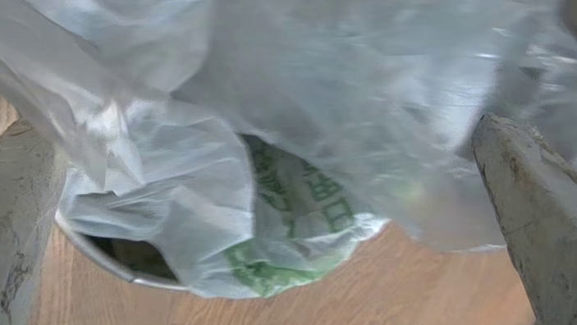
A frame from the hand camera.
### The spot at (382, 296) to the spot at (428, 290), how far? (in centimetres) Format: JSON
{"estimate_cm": 11.1}

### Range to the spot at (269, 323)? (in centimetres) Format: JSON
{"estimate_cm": 86.4}

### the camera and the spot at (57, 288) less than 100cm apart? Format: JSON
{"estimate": true}

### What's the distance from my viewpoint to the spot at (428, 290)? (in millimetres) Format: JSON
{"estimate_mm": 1032}

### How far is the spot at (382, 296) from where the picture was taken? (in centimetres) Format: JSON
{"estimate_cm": 97.5}

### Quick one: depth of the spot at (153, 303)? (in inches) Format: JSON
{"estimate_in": 28.0}

